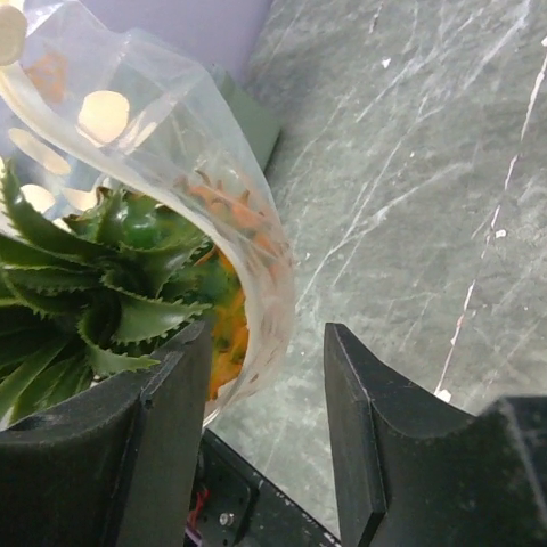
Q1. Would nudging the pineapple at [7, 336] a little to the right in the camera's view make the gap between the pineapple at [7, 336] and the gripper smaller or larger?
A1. smaller

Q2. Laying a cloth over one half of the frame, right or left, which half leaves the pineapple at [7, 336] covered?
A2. left

